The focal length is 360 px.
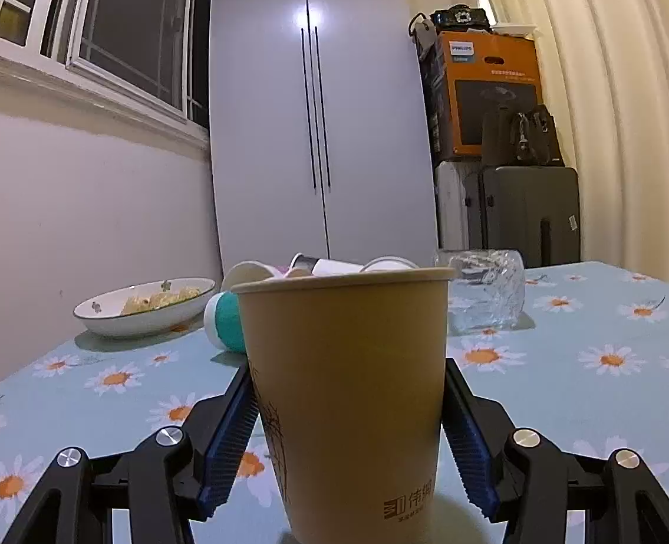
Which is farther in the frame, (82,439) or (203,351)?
(203,351)

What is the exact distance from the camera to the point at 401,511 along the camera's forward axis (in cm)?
8.9

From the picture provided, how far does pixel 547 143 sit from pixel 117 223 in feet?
4.650

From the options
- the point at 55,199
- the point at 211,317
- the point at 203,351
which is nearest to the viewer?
the point at 211,317

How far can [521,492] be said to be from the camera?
0.196ft

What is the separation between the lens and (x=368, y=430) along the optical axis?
3.31 inches

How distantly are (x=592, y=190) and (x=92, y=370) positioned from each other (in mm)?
1386

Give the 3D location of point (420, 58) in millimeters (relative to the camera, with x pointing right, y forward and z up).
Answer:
(391, 1465, 1004)

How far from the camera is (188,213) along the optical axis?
1395 mm

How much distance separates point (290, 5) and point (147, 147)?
104.5cm

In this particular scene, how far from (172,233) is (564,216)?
140.9 cm

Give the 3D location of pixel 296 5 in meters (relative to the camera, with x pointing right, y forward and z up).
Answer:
(-0.201, 1.433, 1.301)

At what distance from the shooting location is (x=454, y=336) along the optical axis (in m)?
0.308

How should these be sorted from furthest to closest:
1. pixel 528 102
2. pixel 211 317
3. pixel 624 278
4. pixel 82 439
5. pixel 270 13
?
1. pixel 270 13
2. pixel 528 102
3. pixel 624 278
4. pixel 211 317
5. pixel 82 439

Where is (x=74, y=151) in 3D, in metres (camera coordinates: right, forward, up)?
(-0.638, 0.689, 0.294)

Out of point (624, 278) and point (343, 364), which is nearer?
point (343, 364)

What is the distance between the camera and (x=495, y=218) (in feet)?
3.713

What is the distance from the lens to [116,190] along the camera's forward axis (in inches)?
34.99

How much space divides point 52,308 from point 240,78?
133.9 cm

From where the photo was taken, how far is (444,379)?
0.099 metres

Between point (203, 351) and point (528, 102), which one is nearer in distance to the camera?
point (203, 351)

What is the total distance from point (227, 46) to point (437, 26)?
97.8cm

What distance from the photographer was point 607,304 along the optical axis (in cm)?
31.6
